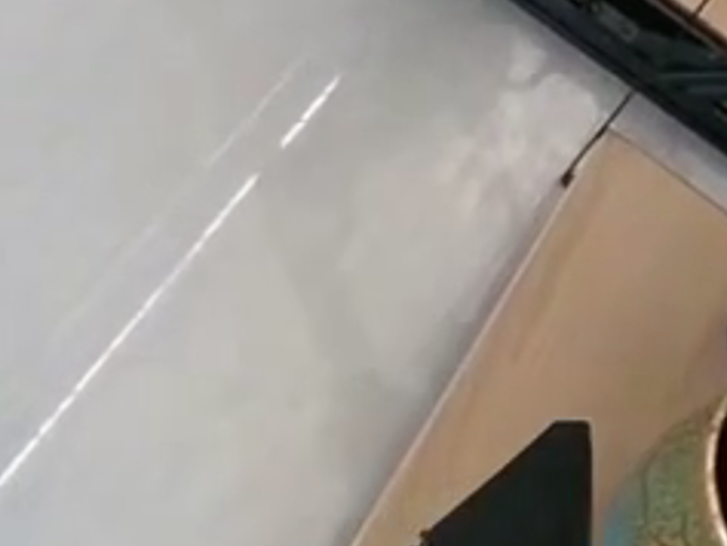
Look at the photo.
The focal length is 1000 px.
- is the point at (154, 338) closer than 20 cm to the camera
1. Yes
2. No
- 2
- Determine whether the point at (320, 388) is positioned at a distance of less than 20 cm from the camera.
1. Yes
2. No
- 2
- Checking: how far is the point at (544, 483) from my camera right now?
1. 8.6 cm
2. 21.2 cm
3. 13.5 cm
4. 5.5 cm
- 1
